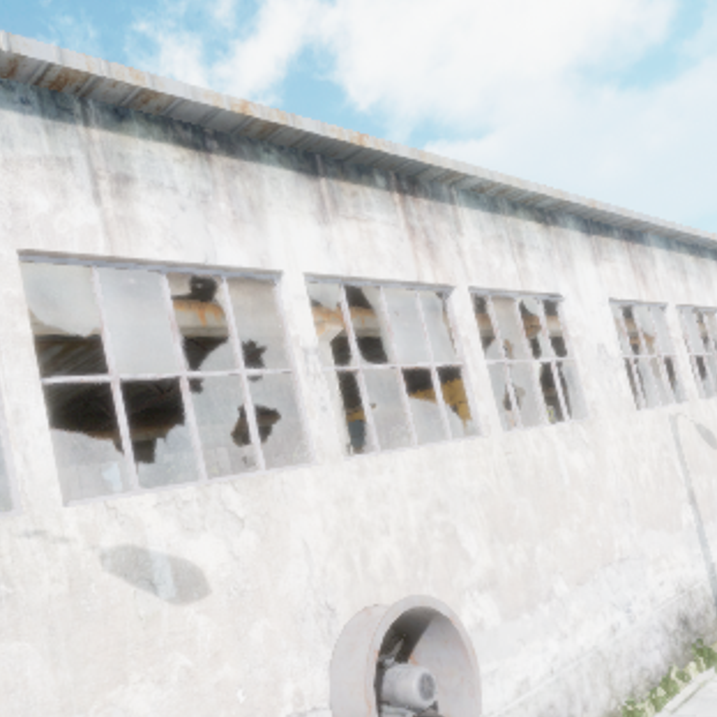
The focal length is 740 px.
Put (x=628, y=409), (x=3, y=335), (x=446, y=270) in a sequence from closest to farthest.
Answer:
(x=3, y=335) → (x=446, y=270) → (x=628, y=409)

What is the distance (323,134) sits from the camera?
1077 centimetres

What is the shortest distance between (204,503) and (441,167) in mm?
7527

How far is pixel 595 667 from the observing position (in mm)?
13167

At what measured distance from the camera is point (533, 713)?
37.5 feet

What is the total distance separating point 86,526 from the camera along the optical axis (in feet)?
22.3

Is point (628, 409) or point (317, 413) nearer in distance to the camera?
point (317, 413)

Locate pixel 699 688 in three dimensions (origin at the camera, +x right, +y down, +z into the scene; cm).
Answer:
(636, 629, 1439)

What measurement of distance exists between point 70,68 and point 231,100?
7.39 ft

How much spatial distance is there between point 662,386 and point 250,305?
18.7m

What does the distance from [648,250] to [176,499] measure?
16.4 metres

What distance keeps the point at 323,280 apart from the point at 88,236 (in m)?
3.83

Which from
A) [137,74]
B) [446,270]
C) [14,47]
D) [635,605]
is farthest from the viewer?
[635,605]

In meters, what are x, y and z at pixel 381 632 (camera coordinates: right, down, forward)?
(0.25, 3.22, 8.44)

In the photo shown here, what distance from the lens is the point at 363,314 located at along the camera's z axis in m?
15.9

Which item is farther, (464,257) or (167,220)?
(464,257)

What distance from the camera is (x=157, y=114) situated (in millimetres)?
9075

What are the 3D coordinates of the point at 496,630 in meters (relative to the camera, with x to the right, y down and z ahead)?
(2.07, 4.20, 11.31)

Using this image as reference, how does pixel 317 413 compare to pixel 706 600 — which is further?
pixel 706 600

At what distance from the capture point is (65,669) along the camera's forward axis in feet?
20.4

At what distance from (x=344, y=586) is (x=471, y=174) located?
307 inches

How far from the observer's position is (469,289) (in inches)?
539

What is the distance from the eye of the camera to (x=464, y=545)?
1130cm
